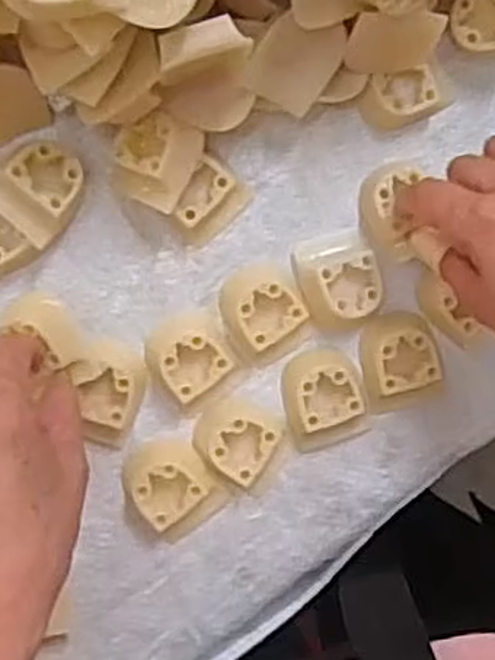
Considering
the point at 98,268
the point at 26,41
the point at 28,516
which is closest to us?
the point at 28,516

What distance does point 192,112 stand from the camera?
40.0 centimetres

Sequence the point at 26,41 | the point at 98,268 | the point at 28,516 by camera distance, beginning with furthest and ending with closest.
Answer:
the point at 98,268
the point at 26,41
the point at 28,516

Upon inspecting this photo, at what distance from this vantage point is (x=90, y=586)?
449 mm

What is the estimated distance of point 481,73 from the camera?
441mm

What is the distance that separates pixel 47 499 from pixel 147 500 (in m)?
0.105

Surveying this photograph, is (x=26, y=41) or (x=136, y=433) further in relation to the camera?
(x=136, y=433)

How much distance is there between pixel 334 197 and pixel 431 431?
0.128 metres

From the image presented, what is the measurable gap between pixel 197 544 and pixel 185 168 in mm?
184

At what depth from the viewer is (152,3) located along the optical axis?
33.4 cm

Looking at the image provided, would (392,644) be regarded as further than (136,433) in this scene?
No

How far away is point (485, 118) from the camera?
443 millimetres

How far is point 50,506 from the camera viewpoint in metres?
0.333

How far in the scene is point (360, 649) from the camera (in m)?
0.392

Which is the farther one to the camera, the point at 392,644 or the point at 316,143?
the point at 316,143

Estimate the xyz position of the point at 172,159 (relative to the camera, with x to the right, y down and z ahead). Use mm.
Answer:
(-34, -77, 401)

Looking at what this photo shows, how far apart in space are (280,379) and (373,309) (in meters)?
0.058

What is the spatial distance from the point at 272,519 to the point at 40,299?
0.160m

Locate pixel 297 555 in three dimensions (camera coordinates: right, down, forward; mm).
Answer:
(25, 112, 459)

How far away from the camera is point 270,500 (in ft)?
1.488

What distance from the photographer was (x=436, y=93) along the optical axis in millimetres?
425

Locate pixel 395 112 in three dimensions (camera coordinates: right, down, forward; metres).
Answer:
(0.071, -0.104, 0.424)

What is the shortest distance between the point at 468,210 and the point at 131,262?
16.2 cm
